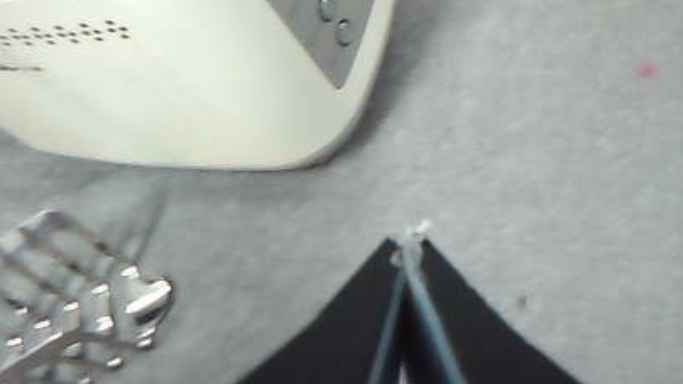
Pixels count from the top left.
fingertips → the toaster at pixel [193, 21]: 20.1 centimeters
